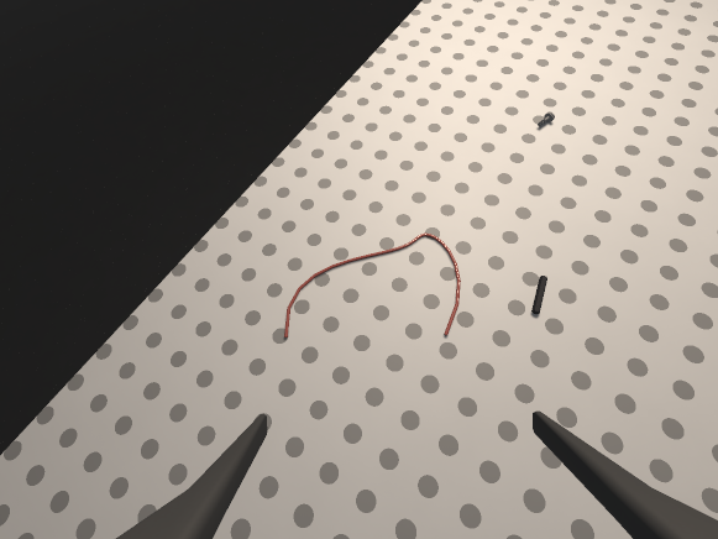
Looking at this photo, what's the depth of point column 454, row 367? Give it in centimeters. 35.7
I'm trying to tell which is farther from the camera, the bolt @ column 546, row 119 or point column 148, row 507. bolt @ column 546, row 119
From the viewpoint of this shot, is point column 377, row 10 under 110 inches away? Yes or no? Yes.
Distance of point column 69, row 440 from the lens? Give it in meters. 0.344
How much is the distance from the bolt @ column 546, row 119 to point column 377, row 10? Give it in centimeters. 157.3
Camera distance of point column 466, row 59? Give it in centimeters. 56.6
